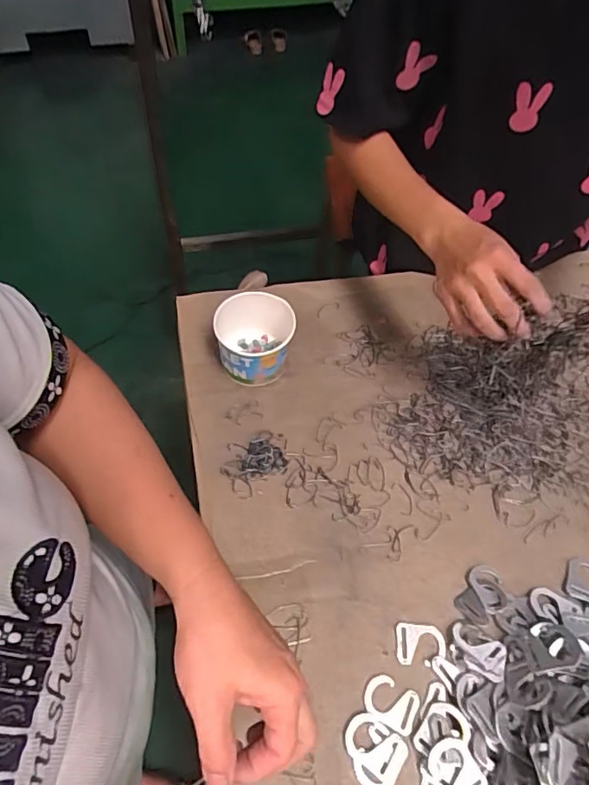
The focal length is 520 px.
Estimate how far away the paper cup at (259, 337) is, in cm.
62.4
